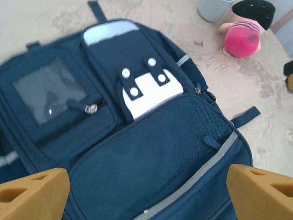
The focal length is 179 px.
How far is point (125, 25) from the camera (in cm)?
33.4
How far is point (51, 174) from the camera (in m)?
0.08
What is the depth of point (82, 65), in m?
0.28
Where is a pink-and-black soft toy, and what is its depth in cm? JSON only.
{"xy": [242, 36], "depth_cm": 44.7}
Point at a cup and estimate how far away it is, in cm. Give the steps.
Pixel: (213, 8)
Endpoints: (198, 10), (226, 10)
Size in the image = 226 - 198 = 28 px
Actual size ~ 7.7 cm
Depth = focal length * actual size / size in the image = 179 * 7.7 / 28 = 49.2 cm
